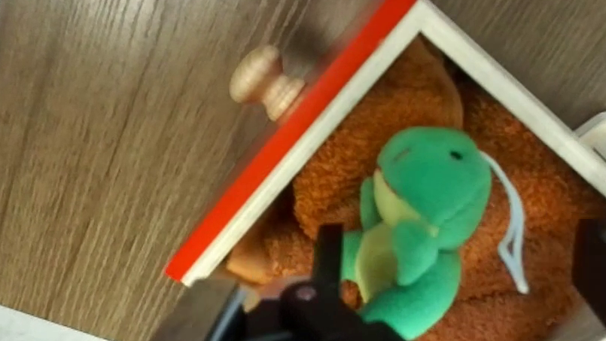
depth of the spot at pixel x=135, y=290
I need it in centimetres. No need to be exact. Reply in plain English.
In this image, the depth of the spot at pixel x=135, y=290 is roughly 31 cm.
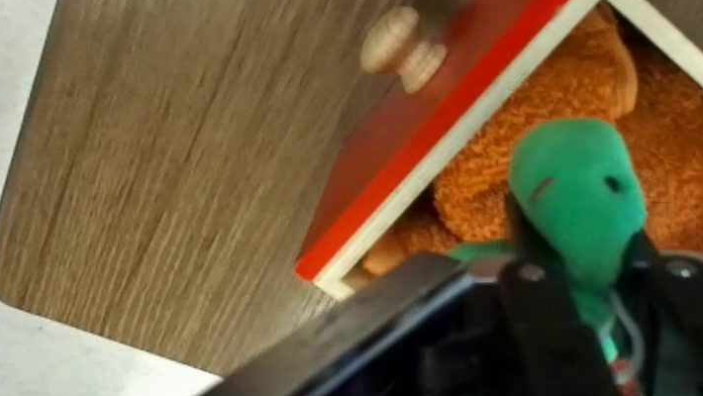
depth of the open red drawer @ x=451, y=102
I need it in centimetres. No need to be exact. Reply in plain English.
In this image, the depth of the open red drawer @ x=451, y=102 is roughly 18 cm.
